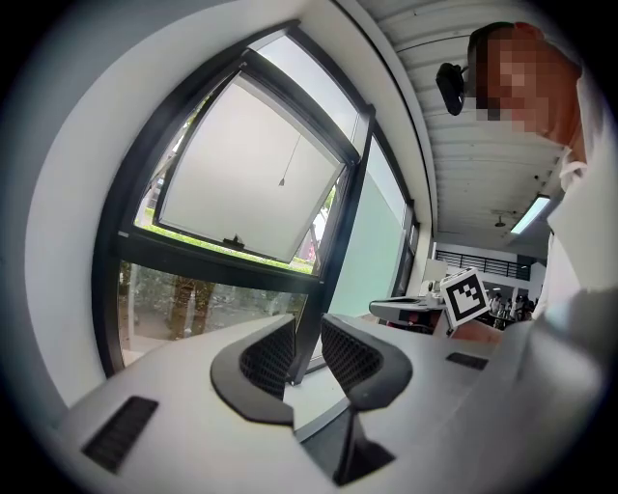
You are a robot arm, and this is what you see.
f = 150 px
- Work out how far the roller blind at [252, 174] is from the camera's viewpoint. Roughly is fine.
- 26 inches
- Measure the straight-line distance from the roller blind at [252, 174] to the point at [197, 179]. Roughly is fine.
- 10 inches
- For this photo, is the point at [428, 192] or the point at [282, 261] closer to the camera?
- the point at [282, 261]
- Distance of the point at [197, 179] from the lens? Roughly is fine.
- 21 inches
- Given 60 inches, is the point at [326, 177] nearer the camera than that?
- yes
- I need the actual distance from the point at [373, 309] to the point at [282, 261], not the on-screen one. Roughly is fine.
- 30 inches
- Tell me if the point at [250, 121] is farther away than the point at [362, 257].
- no
